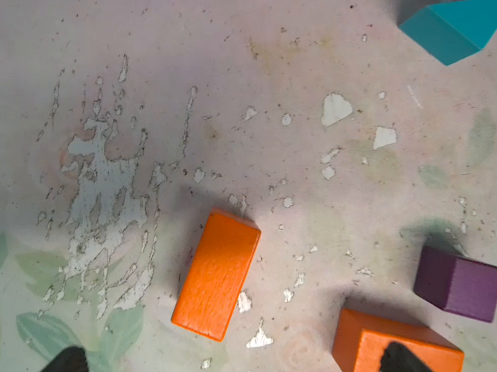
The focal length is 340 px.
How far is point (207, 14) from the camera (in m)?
0.21
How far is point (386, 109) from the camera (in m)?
0.21
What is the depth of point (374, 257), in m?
0.21
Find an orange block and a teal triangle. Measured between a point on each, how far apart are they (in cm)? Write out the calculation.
Orange block: pixel (231, 236), depth ≈ 17.9 cm
Teal triangle: pixel (475, 16), depth ≈ 18.8 cm
Difference in the image plane ≈ 17.5 cm
Depth difference = 18.8 − 17.9 = 0.9 cm
Total distance = √(difference in the image plane² + depth difference²) = √(17.5² + 0.9²) = 17.5 cm
